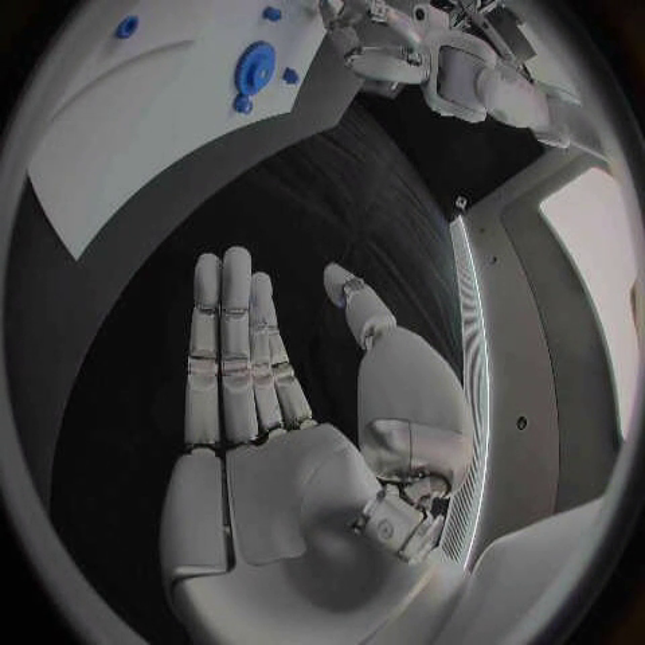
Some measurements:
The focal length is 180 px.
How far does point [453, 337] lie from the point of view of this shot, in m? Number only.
1.406

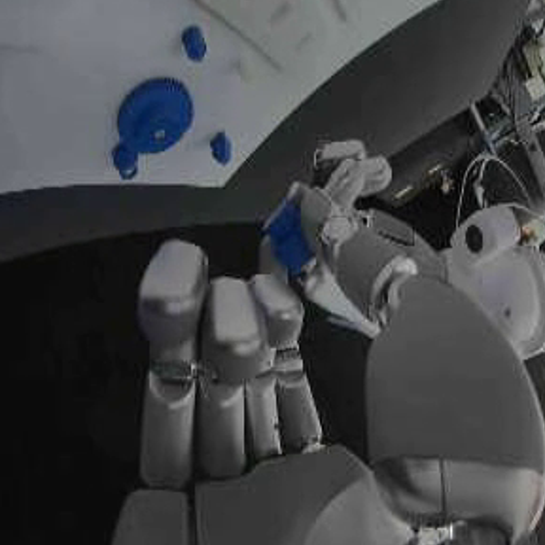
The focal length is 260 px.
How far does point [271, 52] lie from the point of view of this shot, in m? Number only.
0.183

